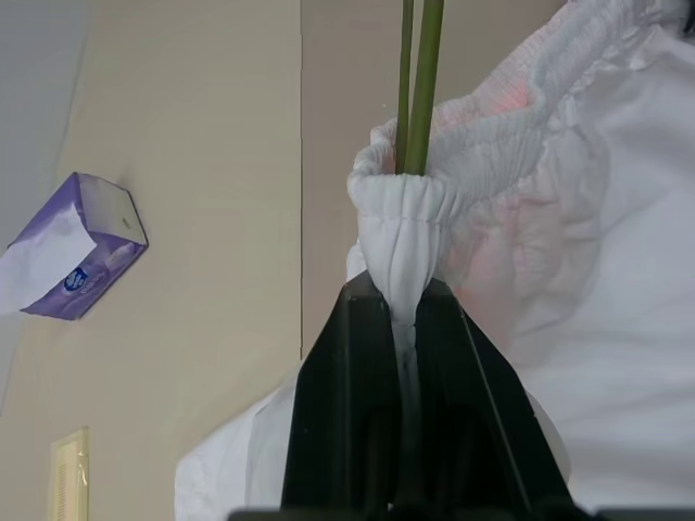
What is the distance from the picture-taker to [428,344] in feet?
0.214

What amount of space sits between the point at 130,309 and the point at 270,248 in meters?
0.168

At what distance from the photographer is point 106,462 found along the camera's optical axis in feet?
1.175

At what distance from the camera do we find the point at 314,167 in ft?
1.109

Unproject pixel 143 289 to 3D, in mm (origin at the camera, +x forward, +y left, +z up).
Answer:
(399, 190, -25)

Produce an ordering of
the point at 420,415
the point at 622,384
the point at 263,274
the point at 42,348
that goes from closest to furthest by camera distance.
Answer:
the point at 420,415 → the point at 622,384 → the point at 263,274 → the point at 42,348

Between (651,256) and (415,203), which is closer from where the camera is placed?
(415,203)

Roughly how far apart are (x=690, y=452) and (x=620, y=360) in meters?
0.044

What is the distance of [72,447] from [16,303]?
14.0cm

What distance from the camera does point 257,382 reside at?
299 mm

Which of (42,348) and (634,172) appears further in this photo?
(42,348)

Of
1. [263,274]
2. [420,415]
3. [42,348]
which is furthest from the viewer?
[42,348]

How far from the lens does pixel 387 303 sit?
0.072 m

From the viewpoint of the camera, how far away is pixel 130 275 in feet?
1.361

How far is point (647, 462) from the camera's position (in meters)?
0.187

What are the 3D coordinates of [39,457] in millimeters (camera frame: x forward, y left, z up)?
(402, 292, -186)

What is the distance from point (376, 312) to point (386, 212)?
1.7cm

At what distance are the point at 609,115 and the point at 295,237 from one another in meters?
0.212

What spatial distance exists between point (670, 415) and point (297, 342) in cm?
20.7

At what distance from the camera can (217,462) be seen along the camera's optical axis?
29.2cm

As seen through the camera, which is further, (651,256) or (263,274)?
(263,274)

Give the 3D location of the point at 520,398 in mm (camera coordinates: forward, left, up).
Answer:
(61, -25, -20)

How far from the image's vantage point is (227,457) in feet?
0.936
